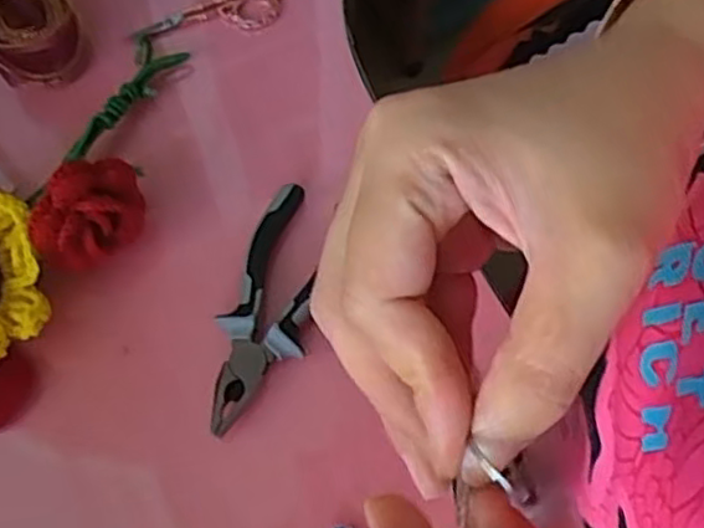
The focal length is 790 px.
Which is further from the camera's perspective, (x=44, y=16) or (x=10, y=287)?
(x=44, y=16)

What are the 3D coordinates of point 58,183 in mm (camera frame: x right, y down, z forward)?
(-160, -44, 437)

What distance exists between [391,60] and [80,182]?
100.4 centimetres

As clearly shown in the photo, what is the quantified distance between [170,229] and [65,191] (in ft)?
0.384

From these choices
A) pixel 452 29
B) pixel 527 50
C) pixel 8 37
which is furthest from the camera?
pixel 452 29

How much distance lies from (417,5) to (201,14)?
799mm

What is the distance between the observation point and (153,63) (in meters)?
0.520

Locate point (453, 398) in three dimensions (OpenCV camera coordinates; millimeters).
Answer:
(23, 30, 180)

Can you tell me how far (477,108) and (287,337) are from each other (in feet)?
0.966

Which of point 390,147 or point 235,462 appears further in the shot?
point 235,462

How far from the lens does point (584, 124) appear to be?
0.185 meters

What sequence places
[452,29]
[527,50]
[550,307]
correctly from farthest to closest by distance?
[452,29], [527,50], [550,307]

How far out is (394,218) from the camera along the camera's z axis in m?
0.180

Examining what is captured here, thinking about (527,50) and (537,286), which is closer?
(537,286)

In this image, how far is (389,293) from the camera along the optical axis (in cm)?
18.0

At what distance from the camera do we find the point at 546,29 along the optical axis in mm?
882

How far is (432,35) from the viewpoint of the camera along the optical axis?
1.349 m

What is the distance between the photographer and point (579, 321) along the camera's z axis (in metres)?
0.171

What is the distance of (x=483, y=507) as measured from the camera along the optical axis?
0.183 metres

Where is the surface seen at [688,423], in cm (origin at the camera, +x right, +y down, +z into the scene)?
(12.0, 5.7, 28.0)

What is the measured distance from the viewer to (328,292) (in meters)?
0.203

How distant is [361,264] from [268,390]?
0.993 feet

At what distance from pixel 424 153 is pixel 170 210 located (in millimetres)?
399
